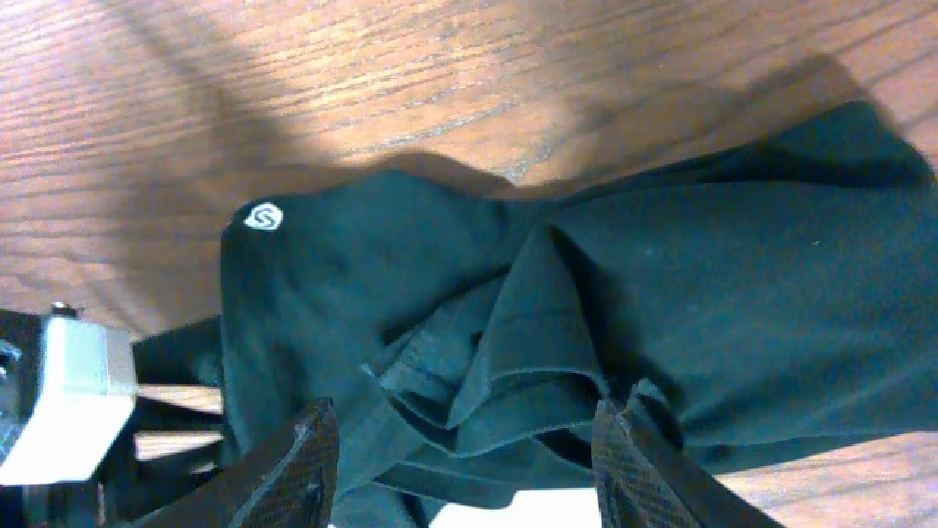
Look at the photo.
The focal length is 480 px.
> If a grasp were aimed at the exact centre of this view, on which side of the black fabric located at (724, 277) would the gripper close, right or left?
left
> If the image were rotated by two quarter turns, would the small white logo located at (266, 219) sit on the right or left?
right
